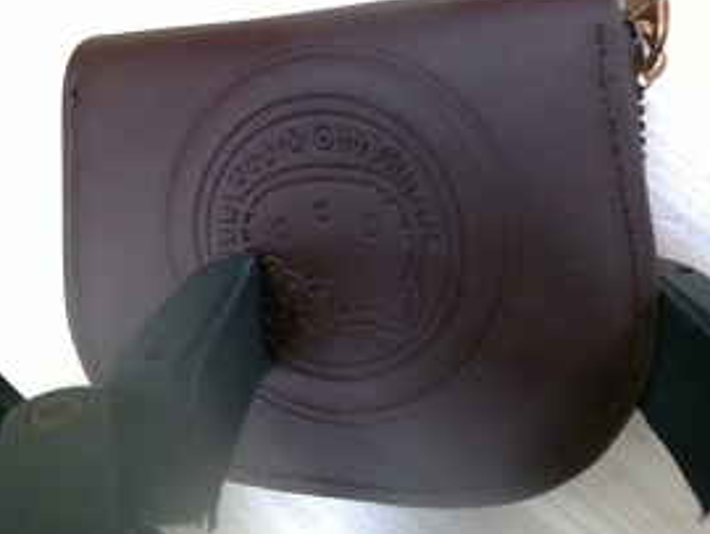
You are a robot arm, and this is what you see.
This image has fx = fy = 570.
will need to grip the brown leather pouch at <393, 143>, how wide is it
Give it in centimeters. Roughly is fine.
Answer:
roughly 11 centimeters
